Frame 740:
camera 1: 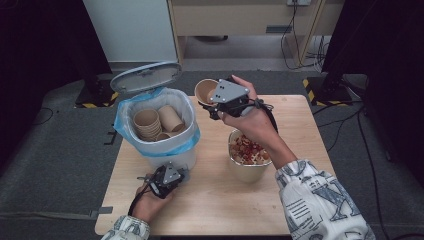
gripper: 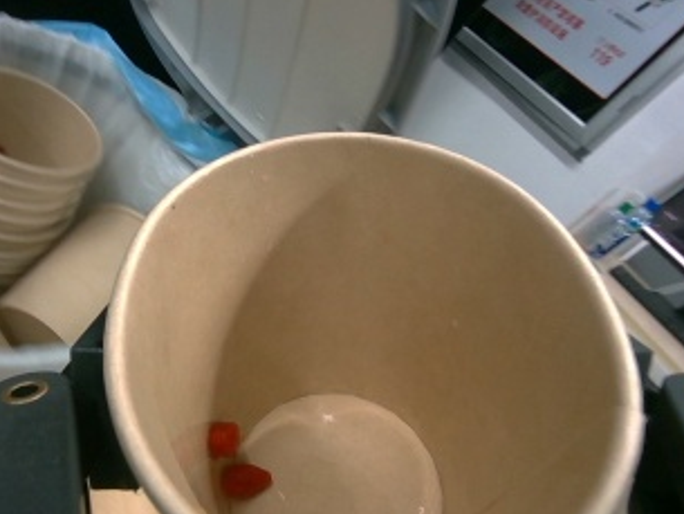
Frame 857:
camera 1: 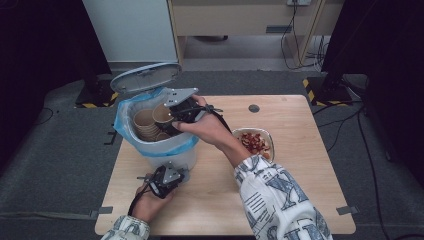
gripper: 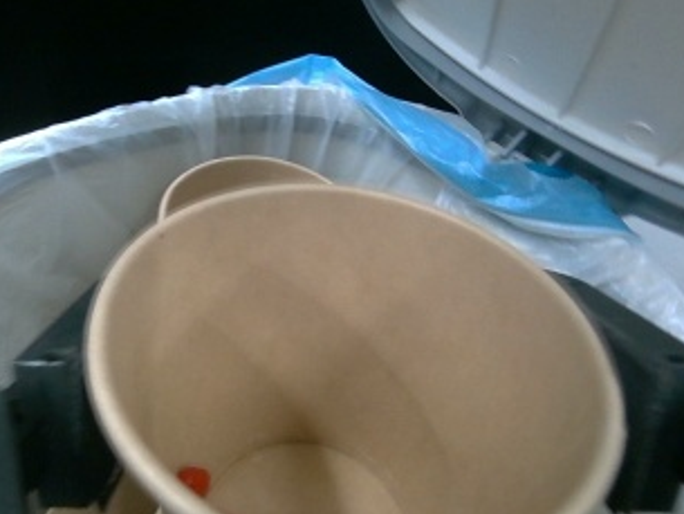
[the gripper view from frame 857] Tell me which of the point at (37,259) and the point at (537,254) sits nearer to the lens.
The closer one is the point at (37,259).

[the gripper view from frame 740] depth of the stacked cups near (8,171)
Maybe 19.9cm.

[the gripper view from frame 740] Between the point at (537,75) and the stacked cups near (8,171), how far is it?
Roughly 145.1cm in a straight line.

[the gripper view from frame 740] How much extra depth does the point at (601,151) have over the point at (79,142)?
The point at (601,151) is 106.2cm farther back.

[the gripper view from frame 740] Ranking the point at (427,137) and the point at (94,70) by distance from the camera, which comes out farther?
The point at (427,137) sits farther back.

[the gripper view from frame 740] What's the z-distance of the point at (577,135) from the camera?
Maybe 134.3cm.

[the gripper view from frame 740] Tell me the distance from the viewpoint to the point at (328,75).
Looks like 20.1cm.

